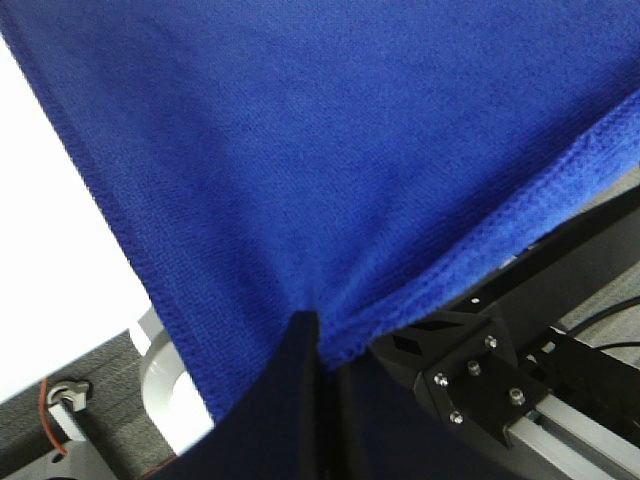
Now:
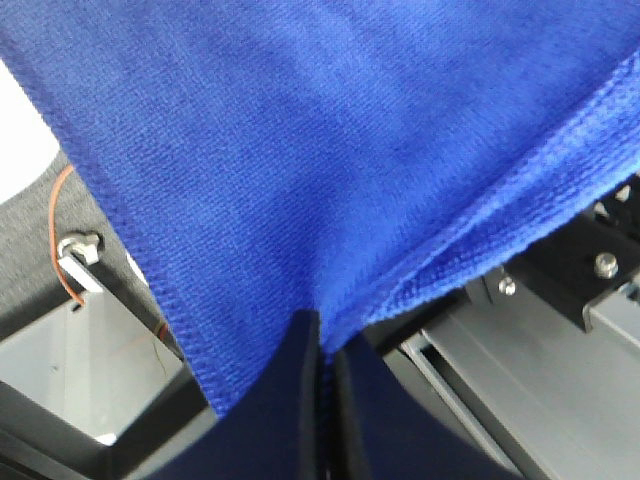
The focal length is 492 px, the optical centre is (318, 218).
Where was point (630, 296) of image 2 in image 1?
[535, 421]
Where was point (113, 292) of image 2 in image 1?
[94, 443]
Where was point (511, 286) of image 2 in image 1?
[459, 417]
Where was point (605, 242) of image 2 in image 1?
[515, 380]
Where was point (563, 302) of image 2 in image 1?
[491, 425]
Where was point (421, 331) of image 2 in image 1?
hidden
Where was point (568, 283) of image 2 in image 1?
[493, 410]
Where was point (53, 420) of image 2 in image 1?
out of view
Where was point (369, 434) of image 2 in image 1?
on the gripper
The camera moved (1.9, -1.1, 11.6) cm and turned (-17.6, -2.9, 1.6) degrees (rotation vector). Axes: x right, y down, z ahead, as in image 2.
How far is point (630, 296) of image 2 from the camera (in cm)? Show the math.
Match in image 1: (535, 421)
Lens distortion: small
Without the rotation = (535, 421) rotated by (17.6, 2.9, -1.6) degrees = (552, 256)
Shift in x = 552 - 630 = -78 px
Pixels from centre = 552 - 318 = 234 px
Depth = (focal length * move right - pixels from centre * move ahead) / shift = (492 * 1.9 - 234 * 11.6) / (-78) = (934.8 - 2714.4) / (-78) = -1779.6 / (-78) = 22.8 cm
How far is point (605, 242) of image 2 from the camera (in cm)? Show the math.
Match in image 1: (515, 380)
Lens distortion: small
Without the rotation = (515, 380) rotated by (17.6, 2.9, -1.6) degrees = (536, 219)
Shift in x = 536 - 605 = -69 px
Pixels from centre = 536 - 318 = 218 px
Depth = (focal length * move right - pixels from centre * move ahead) / shift = (492 * 1.9 - 218 * 11.6) / (-69) = (934.8 - 2528.8) / (-69) = -1594 / (-69) = 23.1 cm
